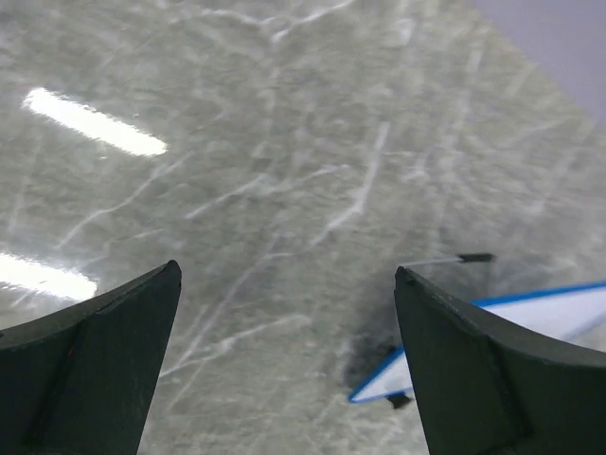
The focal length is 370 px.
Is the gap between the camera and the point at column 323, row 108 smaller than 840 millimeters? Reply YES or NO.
YES
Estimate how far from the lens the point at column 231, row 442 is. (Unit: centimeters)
38.2 centimeters
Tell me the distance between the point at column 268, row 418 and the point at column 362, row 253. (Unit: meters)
0.204 meters
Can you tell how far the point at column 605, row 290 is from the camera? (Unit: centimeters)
32.8 centimeters
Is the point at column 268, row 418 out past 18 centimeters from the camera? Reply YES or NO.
YES
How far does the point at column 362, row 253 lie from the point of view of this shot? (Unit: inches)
16.1 inches
